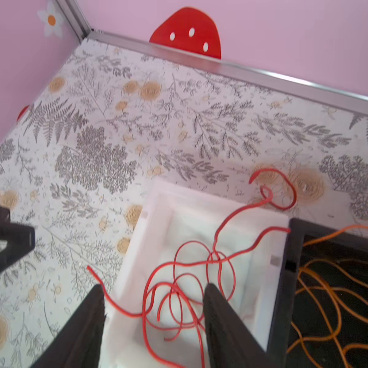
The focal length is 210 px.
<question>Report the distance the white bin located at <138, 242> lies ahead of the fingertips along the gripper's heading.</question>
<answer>The forward offset of the white bin located at <138, 242> from the gripper's fingertips along the approach axis is 9 centimeters.</answer>
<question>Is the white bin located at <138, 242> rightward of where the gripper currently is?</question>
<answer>No</answer>
